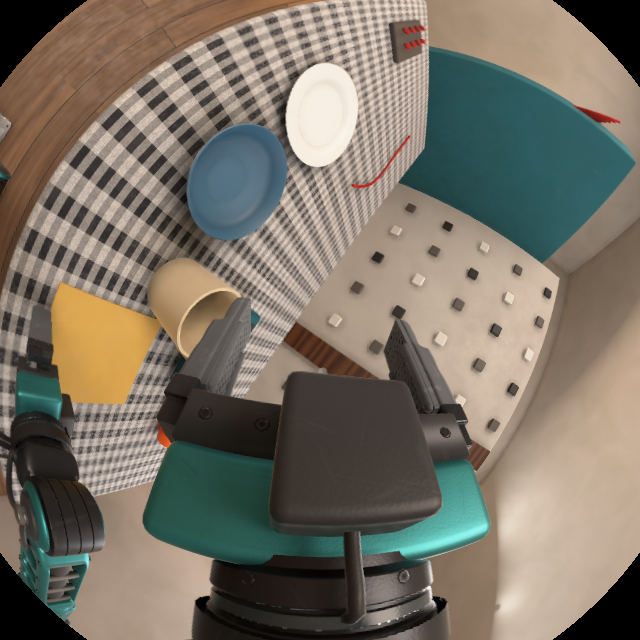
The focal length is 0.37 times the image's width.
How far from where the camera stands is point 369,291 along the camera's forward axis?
1191 millimetres

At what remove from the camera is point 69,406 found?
0.13 meters

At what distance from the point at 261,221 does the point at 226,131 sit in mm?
161

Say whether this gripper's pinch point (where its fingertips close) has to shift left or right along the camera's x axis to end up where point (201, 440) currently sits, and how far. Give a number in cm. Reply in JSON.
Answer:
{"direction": "left", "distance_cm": 3.4}

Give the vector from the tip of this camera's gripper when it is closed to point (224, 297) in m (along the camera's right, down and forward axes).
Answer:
(-0.146, -0.038, 0.183)

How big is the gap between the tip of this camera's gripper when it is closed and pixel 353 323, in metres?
1.03

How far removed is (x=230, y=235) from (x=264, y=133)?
15.7 cm

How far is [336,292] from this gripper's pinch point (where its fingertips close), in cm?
108.7

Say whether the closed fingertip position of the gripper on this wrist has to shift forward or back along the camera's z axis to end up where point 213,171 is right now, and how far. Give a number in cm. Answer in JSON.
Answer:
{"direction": "forward", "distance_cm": 10.1}

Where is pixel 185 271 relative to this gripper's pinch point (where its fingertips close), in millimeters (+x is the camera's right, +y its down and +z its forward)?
(-178, -68, 118)

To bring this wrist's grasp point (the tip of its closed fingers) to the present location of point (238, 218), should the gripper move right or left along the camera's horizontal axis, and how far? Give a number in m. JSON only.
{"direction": "left", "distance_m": 0.129}

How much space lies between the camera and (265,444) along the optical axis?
5.8 cm

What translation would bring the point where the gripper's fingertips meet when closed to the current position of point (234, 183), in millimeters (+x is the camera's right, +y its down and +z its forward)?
(-129, -208, 142)

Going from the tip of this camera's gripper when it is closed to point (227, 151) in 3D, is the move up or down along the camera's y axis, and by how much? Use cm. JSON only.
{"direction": "up", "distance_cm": 23.4}

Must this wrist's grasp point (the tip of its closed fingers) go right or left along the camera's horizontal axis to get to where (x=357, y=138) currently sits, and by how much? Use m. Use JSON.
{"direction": "right", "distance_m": 0.091}

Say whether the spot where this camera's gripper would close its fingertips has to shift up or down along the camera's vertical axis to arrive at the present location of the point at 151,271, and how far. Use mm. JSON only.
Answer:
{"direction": "up", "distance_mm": 73}

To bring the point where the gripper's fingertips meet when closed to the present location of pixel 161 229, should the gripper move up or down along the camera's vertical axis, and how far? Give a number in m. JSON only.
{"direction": "up", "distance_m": 0.125}

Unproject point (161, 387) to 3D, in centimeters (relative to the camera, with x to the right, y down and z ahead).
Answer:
(-32.2, 13.7, 39.7)

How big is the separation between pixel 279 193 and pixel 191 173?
164 mm

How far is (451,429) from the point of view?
7.0 centimetres
